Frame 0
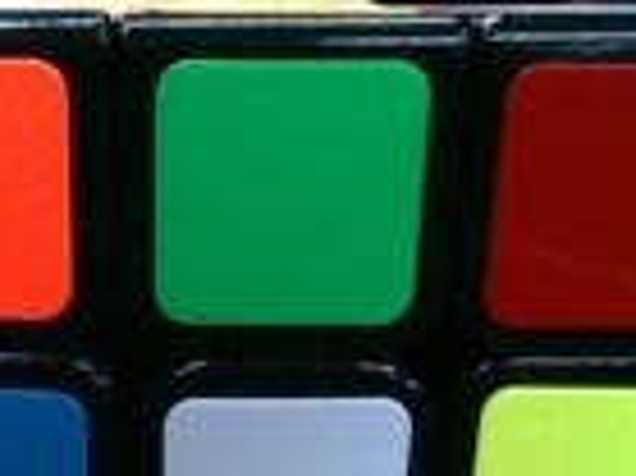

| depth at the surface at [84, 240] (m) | 0.066 |
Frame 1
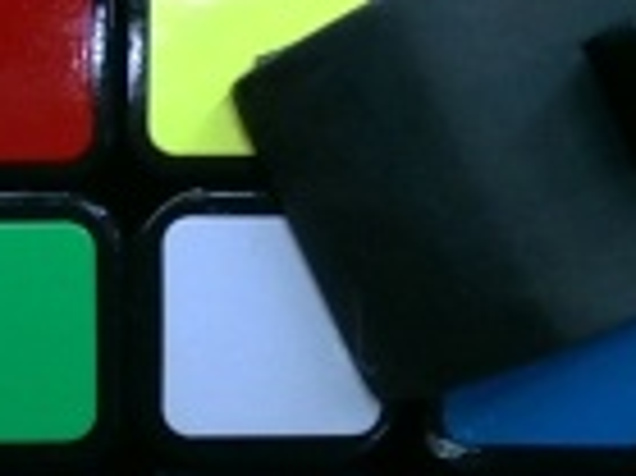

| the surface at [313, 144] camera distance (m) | 0.063 |
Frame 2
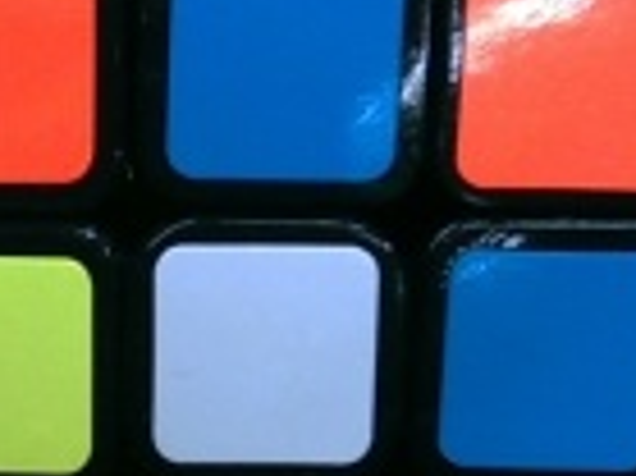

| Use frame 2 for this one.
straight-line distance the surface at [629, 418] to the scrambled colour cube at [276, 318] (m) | 0.027 |
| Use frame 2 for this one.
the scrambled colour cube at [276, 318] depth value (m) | 0.073 |
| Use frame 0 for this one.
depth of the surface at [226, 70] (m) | 0.065 |
